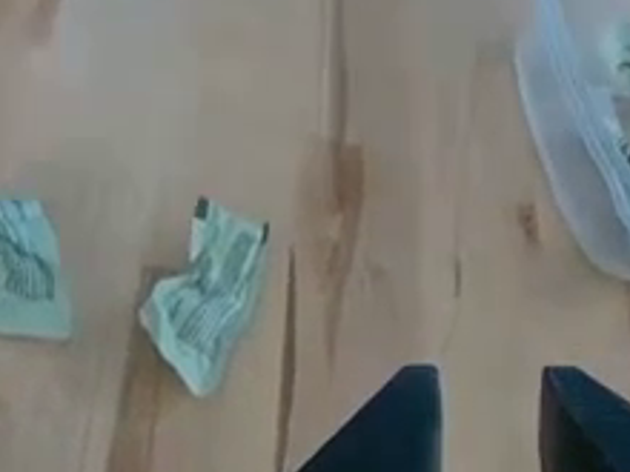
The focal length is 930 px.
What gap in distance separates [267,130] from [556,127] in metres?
0.12

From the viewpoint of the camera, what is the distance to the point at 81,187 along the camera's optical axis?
0.966 feet

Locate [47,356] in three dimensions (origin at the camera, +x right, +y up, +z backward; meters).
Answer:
(-0.071, -0.033, -0.260)

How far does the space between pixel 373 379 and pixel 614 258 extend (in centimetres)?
10.7

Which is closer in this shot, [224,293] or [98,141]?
[224,293]

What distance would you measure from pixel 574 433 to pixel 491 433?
0.20 metres

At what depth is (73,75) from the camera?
12.59 inches

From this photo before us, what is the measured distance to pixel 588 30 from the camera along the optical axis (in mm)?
380

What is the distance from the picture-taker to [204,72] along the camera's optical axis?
1.097 feet

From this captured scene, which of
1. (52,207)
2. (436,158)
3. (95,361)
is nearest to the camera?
(95,361)

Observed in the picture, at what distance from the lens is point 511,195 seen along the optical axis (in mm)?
334

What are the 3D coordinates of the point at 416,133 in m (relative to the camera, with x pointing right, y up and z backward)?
(0.038, 0.038, -0.341)

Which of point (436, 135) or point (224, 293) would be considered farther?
point (436, 135)

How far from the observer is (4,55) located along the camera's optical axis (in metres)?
0.32

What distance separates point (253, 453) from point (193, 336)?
3.7 centimetres

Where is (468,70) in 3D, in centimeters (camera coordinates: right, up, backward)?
(6.1, 6.6, -36.8)

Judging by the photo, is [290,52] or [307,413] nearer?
[307,413]

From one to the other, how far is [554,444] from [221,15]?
0.932 feet

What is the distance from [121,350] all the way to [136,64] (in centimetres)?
11.0

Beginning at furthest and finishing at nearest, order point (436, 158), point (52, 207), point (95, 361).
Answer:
point (436, 158), point (52, 207), point (95, 361)

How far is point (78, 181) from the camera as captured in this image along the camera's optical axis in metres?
0.29

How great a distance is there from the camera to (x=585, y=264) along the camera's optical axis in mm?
322

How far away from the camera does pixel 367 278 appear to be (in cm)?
29.9
